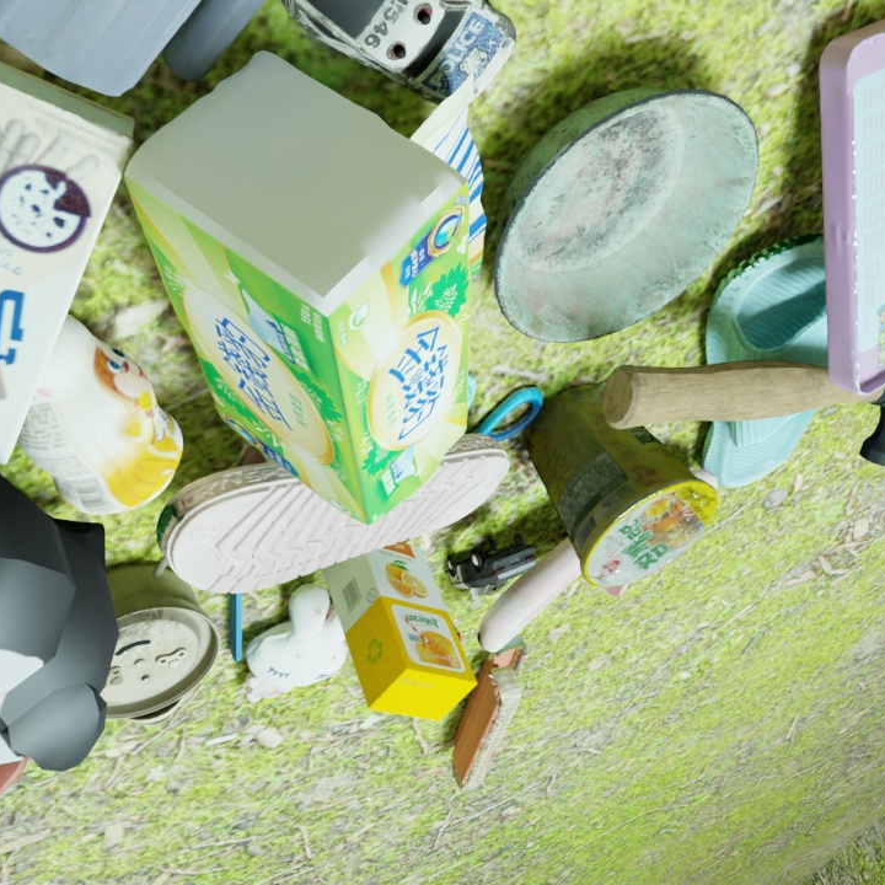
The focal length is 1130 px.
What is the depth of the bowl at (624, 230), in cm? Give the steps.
Edges: (729, 98), (507, 320)
Actual size across the view ≈ 16.4 cm
Size in the image = √((729 − 507)² + (320 − 98)²) = 314 px
Depth = focal length × actual size ÷ size in the image = 1130 × 16.4 ÷ 314 = 59.0 cm
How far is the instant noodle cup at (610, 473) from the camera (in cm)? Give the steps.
Edges: (531, 424), (680, 555)
Actual size across the view ≈ 12.9 cm
Size in the image = √((680 − 531)² + (555 − 424)²) = 198 px
Depth = focal length × actual size ÷ size in the image = 1130 × 12.9 ÷ 198 = 73.6 cm
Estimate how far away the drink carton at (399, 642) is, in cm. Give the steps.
Edges: (373, 550), (432, 720)
Actual size across the view ≈ 11.5 cm
Size in the image = √((432 − 373)² + (720 − 550)²) = 180 px
Depth = focal length × actual size ÷ size in the image = 1130 × 11.5 ÷ 180 = 72.2 cm
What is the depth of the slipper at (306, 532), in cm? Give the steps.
Edges: (162, 550), (510, 463)
Actual size across the view ≈ 20.2 cm
Size in the image = √((510 − 162)² + (550 − 463)²) = 359 px
Depth = focal length × actual size ÷ size in the image = 1130 × 20.2 ÷ 359 = 63.6 cm
